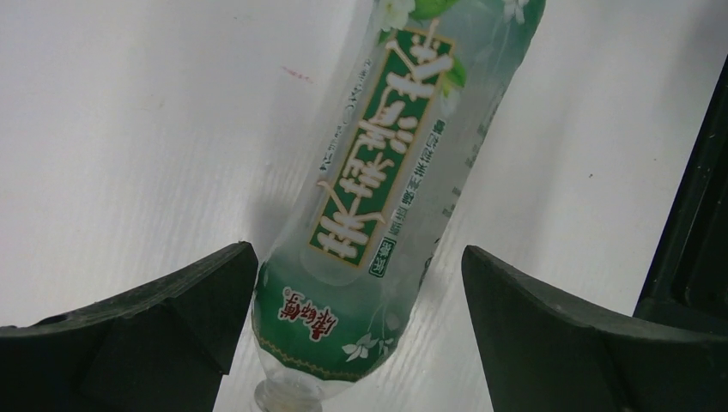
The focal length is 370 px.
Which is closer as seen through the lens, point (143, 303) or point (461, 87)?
point (143, 303)

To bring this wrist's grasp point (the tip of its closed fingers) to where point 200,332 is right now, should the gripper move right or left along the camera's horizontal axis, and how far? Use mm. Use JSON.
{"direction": "left", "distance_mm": 42}

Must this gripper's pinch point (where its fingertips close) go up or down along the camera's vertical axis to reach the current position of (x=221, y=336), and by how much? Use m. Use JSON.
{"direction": "down", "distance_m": 0.023}

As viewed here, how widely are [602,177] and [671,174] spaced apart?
4.0 cm

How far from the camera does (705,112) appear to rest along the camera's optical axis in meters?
0.200

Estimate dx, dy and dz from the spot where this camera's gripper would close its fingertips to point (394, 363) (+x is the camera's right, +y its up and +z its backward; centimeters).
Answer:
(1.8, -6.5, -4.8)

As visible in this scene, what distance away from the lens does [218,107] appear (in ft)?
0.599

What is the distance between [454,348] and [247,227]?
126 mm

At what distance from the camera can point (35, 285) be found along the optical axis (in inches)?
7.18

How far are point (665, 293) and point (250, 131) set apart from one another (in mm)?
239

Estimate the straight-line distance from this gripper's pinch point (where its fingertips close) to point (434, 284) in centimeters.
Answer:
6.5

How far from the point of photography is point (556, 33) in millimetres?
191

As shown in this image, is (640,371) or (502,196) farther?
(502,196)

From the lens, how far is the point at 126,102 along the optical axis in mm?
180

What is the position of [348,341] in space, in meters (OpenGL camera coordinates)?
(-0.007, -0.046, -0.131)

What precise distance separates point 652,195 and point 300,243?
0.193 meters

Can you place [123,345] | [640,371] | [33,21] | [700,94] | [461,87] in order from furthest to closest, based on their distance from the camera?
[700,94], [33,21], [461,87], [123,345], [640,371]

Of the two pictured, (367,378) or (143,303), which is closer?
(143,303)

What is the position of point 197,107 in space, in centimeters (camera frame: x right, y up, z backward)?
(-8.5, 5.0, -18.2)

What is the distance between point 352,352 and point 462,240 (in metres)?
0.091

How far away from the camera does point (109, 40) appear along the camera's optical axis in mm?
177

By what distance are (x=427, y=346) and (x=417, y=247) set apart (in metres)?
0.085

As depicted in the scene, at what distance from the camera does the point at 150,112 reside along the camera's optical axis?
181mm

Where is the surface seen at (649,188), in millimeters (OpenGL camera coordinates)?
(153, 12, -201)

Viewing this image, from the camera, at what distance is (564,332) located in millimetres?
70

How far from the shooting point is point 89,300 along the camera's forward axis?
0.606 ft

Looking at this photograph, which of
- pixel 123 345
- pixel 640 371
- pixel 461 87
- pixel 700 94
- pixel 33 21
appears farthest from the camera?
pixel 700 94
